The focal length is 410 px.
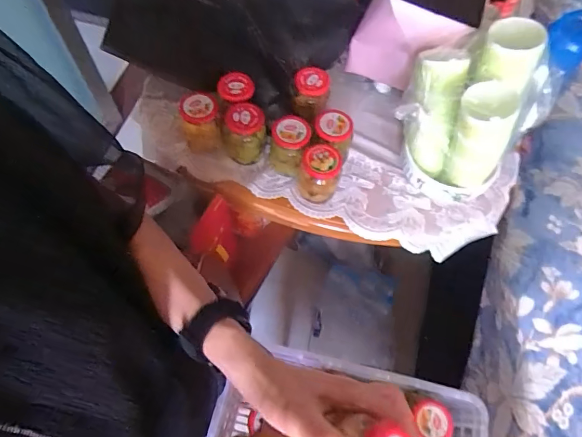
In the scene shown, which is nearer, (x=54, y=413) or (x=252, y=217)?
(x=54, y=413)

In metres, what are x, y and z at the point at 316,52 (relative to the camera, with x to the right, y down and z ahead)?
(0.052, -0.344, 0.847)

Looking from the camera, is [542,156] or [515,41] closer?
[515,41]

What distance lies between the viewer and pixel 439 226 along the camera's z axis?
82.6 cm

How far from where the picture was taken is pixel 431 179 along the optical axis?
2.583 ft

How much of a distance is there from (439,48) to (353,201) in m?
0.326

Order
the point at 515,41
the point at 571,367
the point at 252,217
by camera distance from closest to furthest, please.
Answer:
the point at 515,41, the point at 571,367, the point at 252,217

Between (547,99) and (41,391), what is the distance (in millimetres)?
748

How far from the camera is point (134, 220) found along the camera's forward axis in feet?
1.193

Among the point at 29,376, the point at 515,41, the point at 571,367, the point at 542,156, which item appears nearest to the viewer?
the point at 29,376

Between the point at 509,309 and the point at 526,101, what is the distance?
38.1 centimetres

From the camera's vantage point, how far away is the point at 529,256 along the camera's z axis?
2.609ft

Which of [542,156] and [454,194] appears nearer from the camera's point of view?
[454,194]

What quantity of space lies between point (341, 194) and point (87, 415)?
0.653 m

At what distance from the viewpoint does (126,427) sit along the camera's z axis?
11.69 inches

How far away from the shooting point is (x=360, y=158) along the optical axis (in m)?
0.883

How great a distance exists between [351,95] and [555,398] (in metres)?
0.749

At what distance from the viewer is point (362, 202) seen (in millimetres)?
846

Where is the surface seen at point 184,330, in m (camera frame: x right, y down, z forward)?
(-0.091, 0.096, 0.349)

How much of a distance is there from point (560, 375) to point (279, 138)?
65.7 centimetres

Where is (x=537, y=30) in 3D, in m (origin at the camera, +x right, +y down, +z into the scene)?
(0.381, -0.290, 0.633)

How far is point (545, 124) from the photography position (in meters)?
0.930

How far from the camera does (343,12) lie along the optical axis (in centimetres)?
84.9
